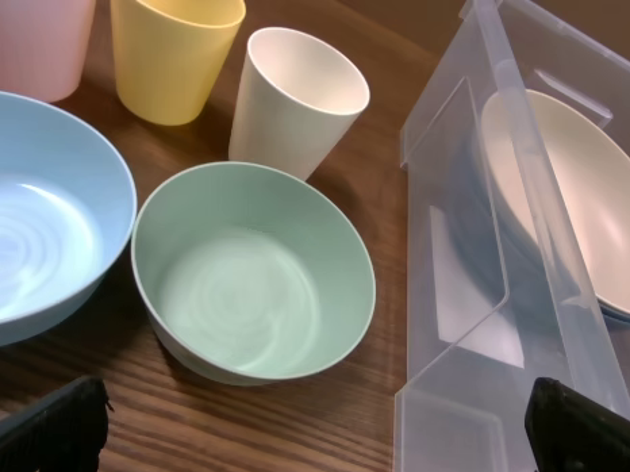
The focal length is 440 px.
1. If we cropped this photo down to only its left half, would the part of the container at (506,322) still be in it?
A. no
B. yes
A
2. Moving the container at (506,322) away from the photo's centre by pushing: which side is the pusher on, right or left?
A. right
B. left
B
